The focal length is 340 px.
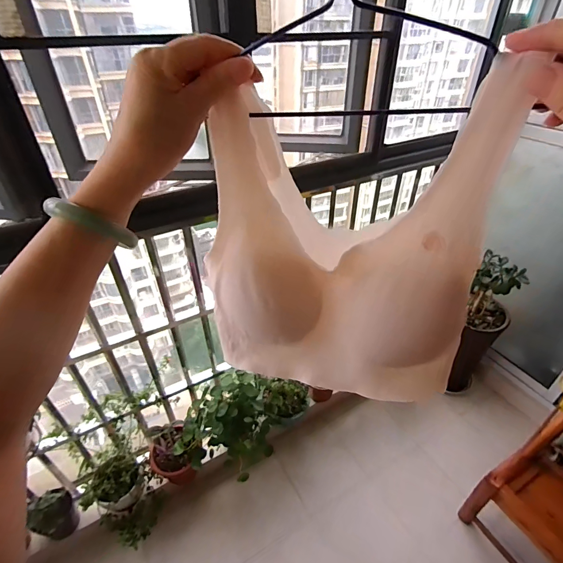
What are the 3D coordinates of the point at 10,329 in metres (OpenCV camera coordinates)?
(-0.187, 0.034, 0.236)

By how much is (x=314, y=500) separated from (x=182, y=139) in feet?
5.24

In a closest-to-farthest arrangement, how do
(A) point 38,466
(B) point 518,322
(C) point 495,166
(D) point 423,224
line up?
1. (C) point 495,166
2. (D) point 423,224
3. (A) point 38,466
4. (B) point 518,322

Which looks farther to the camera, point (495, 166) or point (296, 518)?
point (296, 518)

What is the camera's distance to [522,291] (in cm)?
167.5

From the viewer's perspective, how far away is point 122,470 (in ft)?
3.97

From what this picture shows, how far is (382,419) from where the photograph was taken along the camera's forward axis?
5.101 ft

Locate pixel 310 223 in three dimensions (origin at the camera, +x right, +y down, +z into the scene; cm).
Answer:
(2.6, -5.4, 31.4)

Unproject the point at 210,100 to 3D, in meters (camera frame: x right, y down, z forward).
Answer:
(-0.053, -0.137, 0.258)

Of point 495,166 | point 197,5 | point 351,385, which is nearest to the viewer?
point 495,166

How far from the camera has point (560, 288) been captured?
150.2cm

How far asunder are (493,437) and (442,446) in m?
0.34

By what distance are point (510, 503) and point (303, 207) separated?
1322mm

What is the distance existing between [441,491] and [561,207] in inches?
49.80

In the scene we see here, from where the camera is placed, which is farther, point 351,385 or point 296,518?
point 296,518

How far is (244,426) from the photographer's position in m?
1.29

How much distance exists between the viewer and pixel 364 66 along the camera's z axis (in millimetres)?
1081

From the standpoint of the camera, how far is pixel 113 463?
1.23 metres

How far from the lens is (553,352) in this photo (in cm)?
154.3

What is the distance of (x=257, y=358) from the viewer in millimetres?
386

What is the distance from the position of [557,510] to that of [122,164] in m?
1.50

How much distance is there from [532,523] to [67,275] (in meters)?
1.45

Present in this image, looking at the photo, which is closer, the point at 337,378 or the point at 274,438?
the point at 337,378
